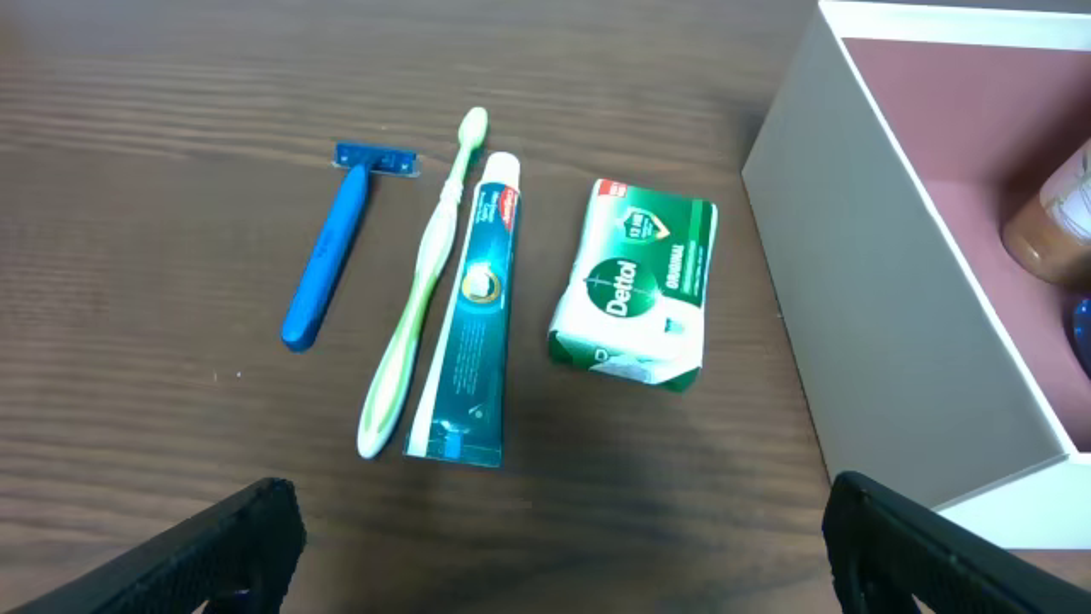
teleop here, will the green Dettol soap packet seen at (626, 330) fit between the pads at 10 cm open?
Yep.

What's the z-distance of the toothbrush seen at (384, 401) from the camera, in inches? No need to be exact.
Depth: 8 in.

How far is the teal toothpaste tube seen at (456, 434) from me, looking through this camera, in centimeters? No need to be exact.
20 cm from the camera.

